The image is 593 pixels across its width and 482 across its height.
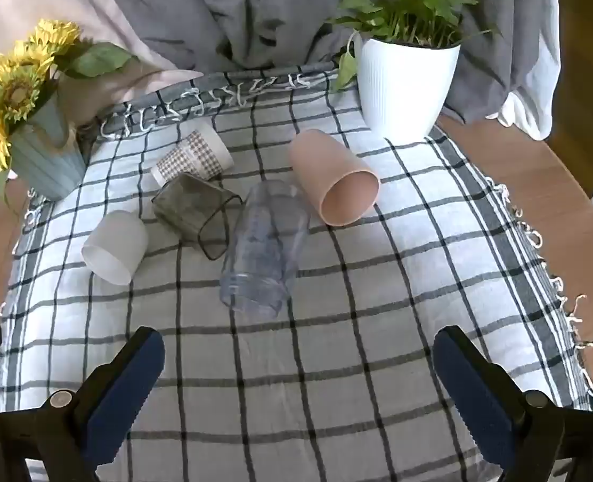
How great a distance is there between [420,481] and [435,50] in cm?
43.9

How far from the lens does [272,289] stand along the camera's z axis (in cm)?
27.7

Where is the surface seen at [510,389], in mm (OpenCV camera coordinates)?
(55, 38, 64)

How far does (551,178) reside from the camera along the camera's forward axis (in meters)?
0.39

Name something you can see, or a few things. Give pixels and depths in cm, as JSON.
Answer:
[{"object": "green plant", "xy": [405, 87], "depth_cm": 36.0}, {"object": "white cup", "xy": [115, 247], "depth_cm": 30.6}]

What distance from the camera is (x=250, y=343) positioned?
0.30 m

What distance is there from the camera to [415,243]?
0.35 meters

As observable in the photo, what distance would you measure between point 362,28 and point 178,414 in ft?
1.51

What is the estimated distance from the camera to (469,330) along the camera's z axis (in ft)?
0.93

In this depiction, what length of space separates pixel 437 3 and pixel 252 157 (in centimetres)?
31.6

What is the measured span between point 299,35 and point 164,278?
40.1cm

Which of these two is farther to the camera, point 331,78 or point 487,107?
point 331,78

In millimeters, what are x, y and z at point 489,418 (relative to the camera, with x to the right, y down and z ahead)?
(49, 46, 65)

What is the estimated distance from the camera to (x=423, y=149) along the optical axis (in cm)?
42.9

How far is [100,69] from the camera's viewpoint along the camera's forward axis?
0.37 meters

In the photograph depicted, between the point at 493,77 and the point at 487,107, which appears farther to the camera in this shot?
the point at 487,107

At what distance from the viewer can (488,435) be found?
64mm

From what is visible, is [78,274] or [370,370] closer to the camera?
[370,370]
